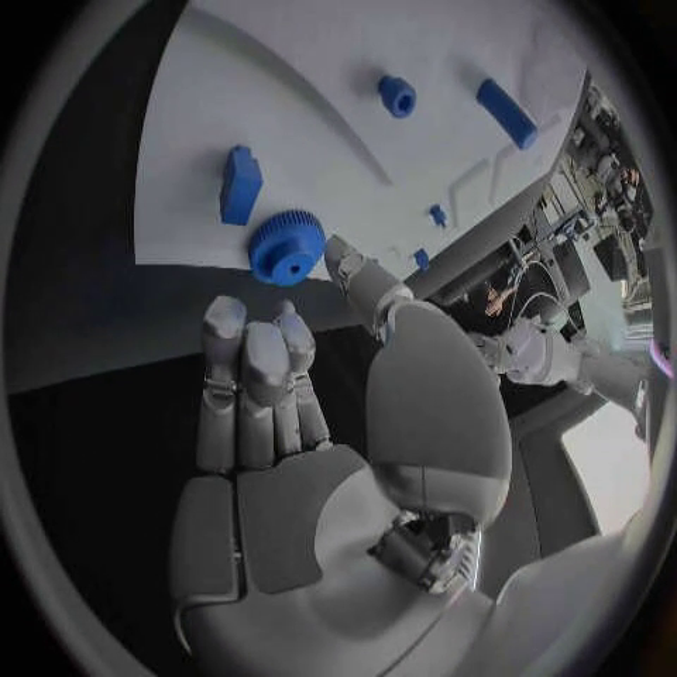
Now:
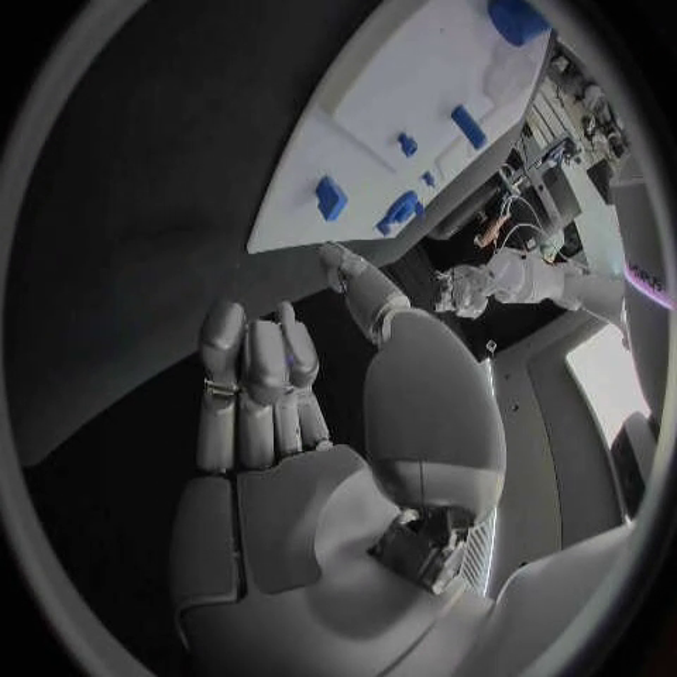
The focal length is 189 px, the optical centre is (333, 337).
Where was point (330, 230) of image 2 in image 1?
hidden
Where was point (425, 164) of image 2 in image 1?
[435, 188]
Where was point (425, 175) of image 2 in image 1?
[433, 210]
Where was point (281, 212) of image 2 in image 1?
[175, 206]
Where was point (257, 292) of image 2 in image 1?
[187, 322]
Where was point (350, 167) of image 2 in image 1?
[296, 141]
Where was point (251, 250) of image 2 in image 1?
[145, 261]
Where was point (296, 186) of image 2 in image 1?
[190, 162]
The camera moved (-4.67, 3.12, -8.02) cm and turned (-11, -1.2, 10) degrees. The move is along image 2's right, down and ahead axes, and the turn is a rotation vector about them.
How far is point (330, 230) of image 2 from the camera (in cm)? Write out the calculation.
In image 1: hidden, so can't triangulate
Depth ≈ 22.0 cm
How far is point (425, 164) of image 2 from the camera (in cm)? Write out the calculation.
In image 1: (435, 188)
Lens distortion: too large to triangulate
Depth ≈ 19.7 cm
